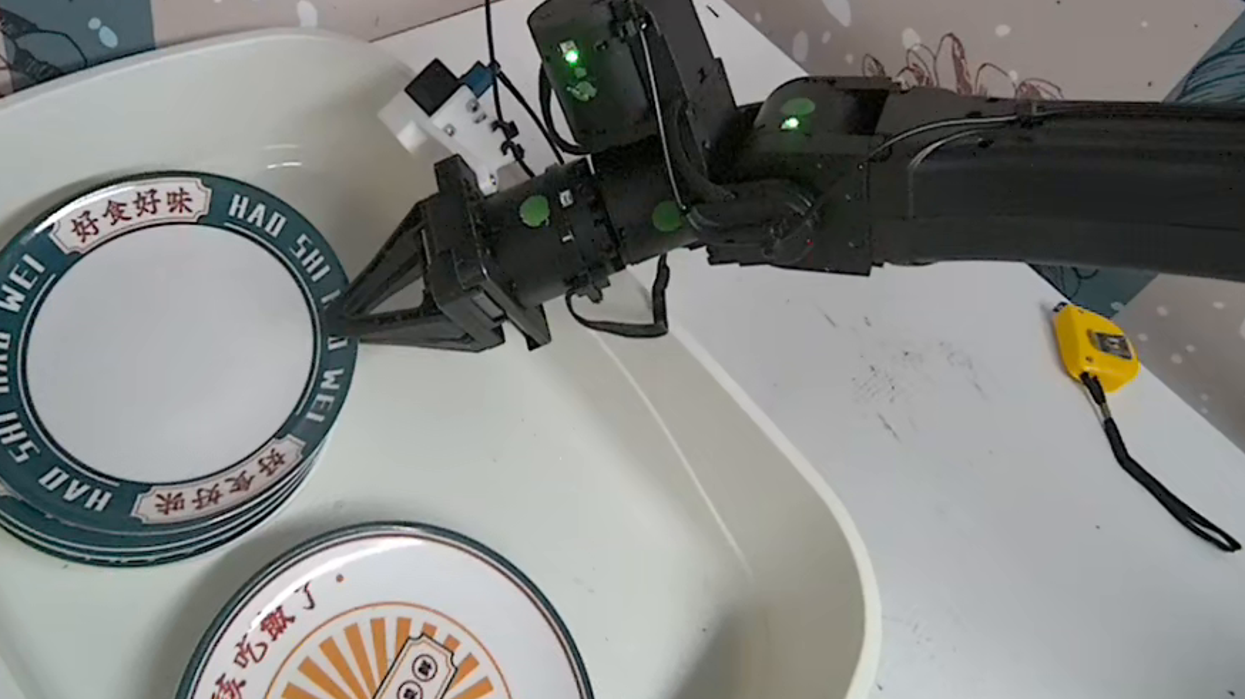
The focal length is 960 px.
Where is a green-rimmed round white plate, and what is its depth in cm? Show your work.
Location: (154, 363)
Endpoints: (62, 205), (244, 506)
Size in the image = √((244 - 62)² + (506 - 205)²) = 352 px
True size ≈ 18.4 cm
Distance = focal length · true size / size in the image = 960 · 18.4 / 352 = 50.2 cm
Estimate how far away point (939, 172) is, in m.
0.375
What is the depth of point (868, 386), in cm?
65.9
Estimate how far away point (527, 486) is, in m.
0.529
